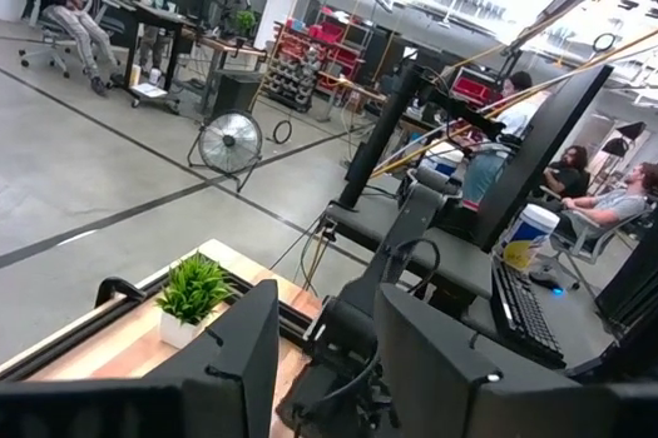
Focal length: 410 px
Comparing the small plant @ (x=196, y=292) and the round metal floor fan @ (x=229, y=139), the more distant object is the round metal floor fan.
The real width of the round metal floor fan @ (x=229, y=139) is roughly 51 centimeters.
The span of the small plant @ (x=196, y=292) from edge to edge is 11 centimeters.
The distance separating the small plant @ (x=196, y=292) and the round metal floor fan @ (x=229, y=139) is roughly 284 centimeters.
